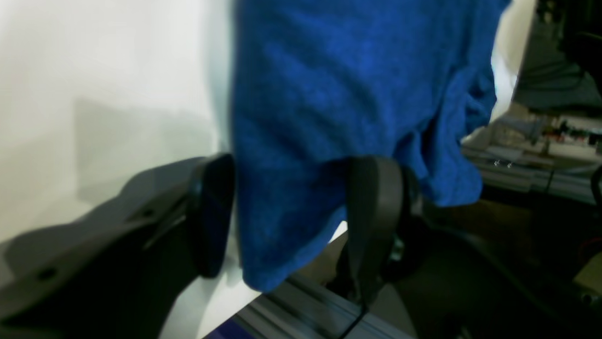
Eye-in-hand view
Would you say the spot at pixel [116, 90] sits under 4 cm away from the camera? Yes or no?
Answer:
no
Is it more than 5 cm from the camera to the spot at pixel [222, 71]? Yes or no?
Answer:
yes
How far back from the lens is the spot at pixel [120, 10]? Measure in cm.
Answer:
Roughly 8.3 cm.
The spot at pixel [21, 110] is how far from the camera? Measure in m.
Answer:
Maybe 0.073 m.
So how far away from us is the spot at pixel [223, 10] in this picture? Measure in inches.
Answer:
Maybe 4.1 in.
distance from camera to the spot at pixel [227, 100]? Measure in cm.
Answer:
Looks like 10.7 cm.
